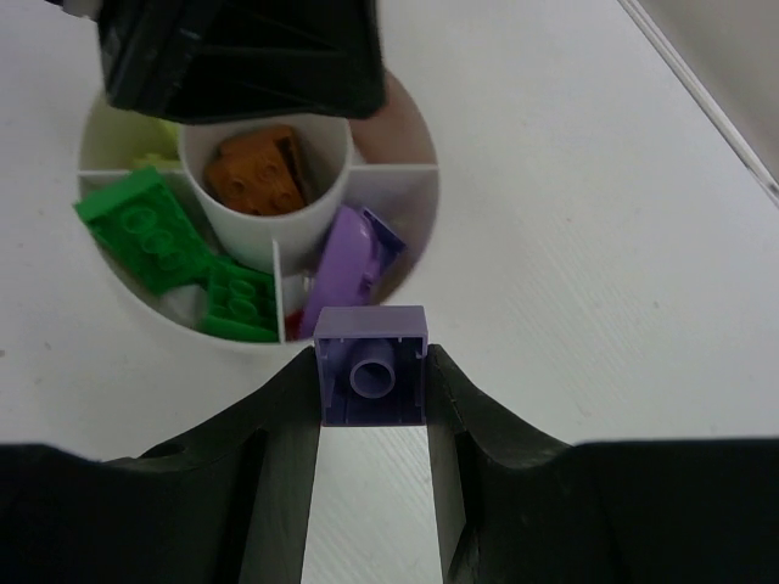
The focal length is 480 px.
The lime green lego at 134,215 - right of the hand or not? (Y/N)
Answer:
N
Looking at the image, how far left or right of the fingertips is the orange-brown lego at 252,183? Use cm.
Answer:
5.5 centimetres to the left
Give me the fingertip distance to the purple lego at 371,347. Use cm.
Answer:
Approximately 2.0 centimetres
what's the forward distance to the orange-brown lego at 252,183 from the fingertips along the approach axis
Use cm.
Answer:
Approximately 9.2 centimetres
From the tips of the fingers, how far forward along the approach axis is the lime green lego at 134,215? Use cm.
Answer:
Approximately 6.1 centimetres
